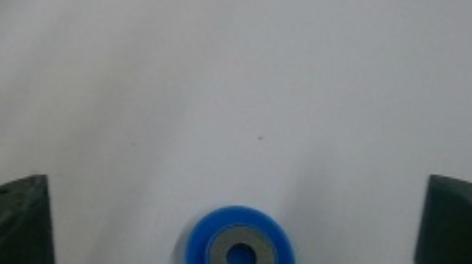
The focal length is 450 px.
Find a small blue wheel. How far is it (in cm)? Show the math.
Position in the image: (240, 250)
Edges: (186, 261), (294, 261)
Size in pixels = 294 - 186 = 108 px
Physical size ≈ 2.9 cm
Distance from the camera = focal length * physical size / size in pixels = 450 * 2.9 / 108 = 12.1 cm
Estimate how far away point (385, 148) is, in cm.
14.8
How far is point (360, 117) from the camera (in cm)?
15.1
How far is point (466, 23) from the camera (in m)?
0.174
